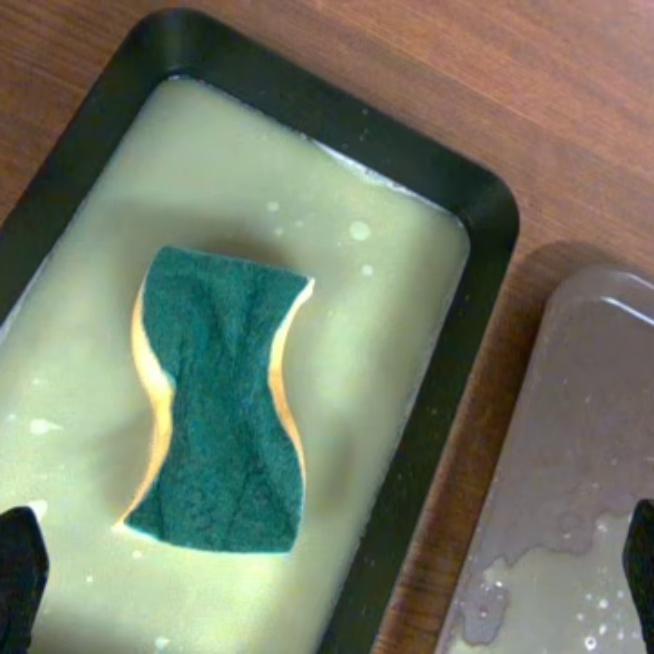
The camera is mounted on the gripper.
[request] The sponge @ (218,302) vs the small black tray @ (178,44), closer to tool tip?
[reply] The sponge.
